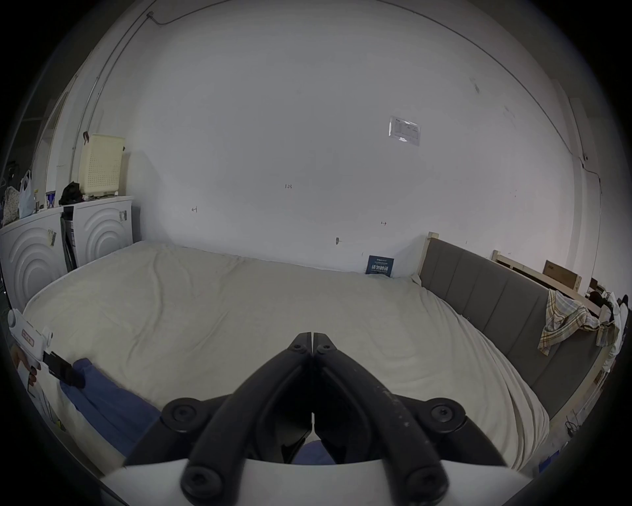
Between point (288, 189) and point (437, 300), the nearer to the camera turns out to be point (437, 300).
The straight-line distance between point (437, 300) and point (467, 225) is 76.5 cm.
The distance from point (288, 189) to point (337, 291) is 64.3 cm.
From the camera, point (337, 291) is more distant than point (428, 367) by 43.4 cm.
